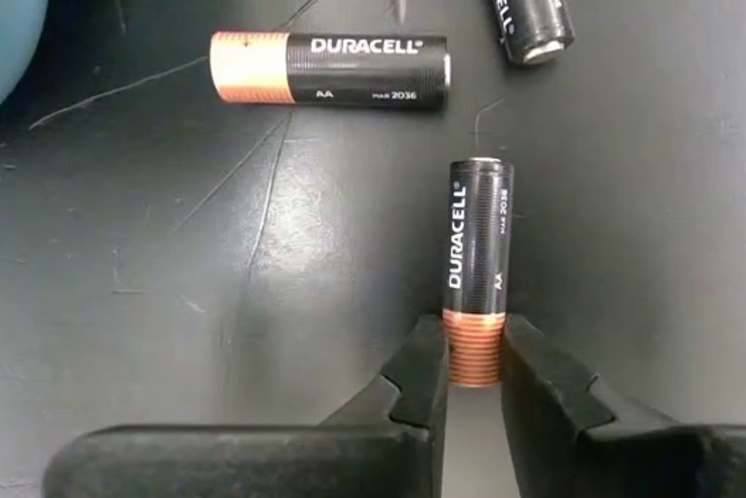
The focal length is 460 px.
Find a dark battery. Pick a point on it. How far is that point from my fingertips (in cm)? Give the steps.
Where the fingertips would meet: at (470, 340), depth: about 11.0 cm
Dark battery: at (280, 68), depth: about 9.9 cm
Ahead = object depth - fingertip depth = 9.9 - 11.0 = -1.1 cm
Right of the fingertips: about -4.2 cm
Down from the fingertips: about -6.0 cm
Total distance = sqrt(ahead^2 + right^2 + down^2) = sqrt((-1.1)^2 + (-4.2)^2 + (-6.0)^2) = 7.4 cm
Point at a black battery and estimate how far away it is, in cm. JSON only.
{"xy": [535, 23], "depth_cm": 9.6}
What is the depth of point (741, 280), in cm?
11.3
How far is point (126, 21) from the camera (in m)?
0.11
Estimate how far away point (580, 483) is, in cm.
5.8
